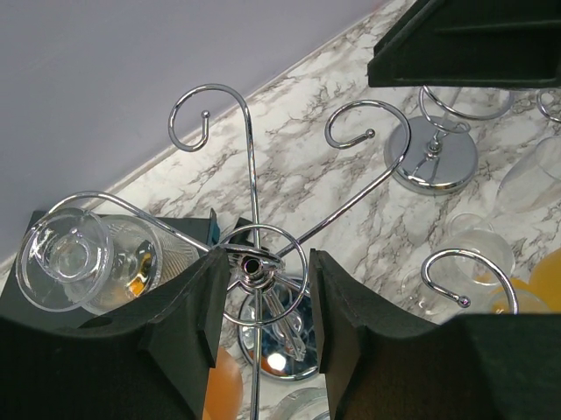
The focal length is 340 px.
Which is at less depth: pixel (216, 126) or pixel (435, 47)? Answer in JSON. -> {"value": "pixel (435, 47)"}
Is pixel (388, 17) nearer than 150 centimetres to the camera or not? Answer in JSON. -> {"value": true}
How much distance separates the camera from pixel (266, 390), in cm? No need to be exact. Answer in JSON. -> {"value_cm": 45}
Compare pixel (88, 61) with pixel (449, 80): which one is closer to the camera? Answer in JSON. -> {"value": "pixel (449, 80)"}
